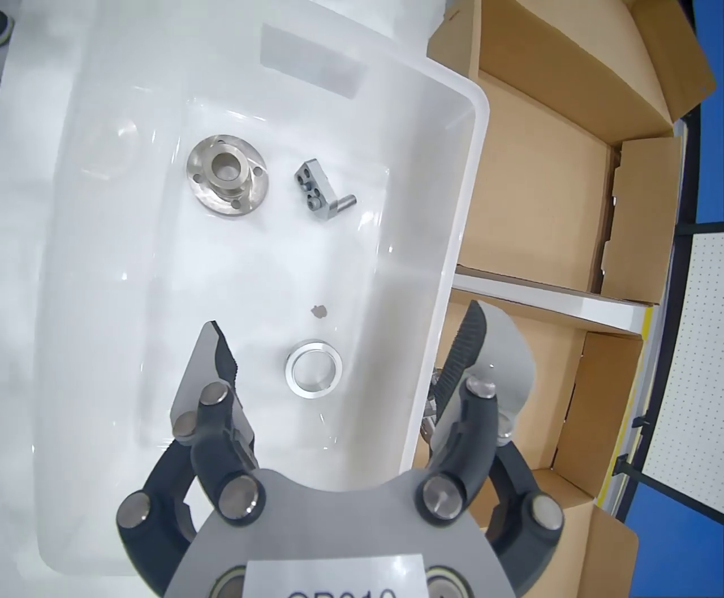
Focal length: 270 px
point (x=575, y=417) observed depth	13.3 inches
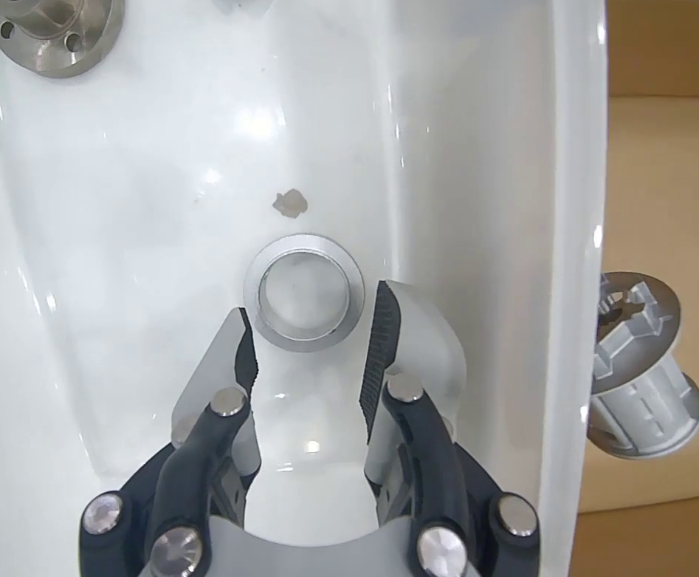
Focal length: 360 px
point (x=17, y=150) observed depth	5.6 inches
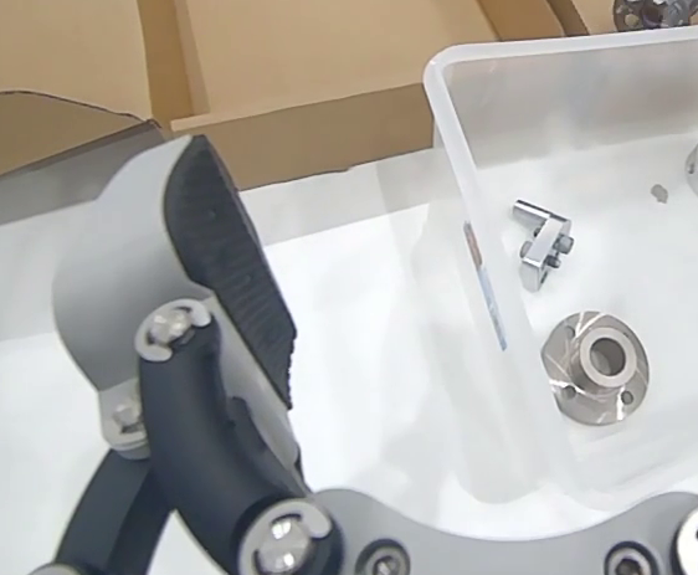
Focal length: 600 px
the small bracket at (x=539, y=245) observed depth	12.6 inches
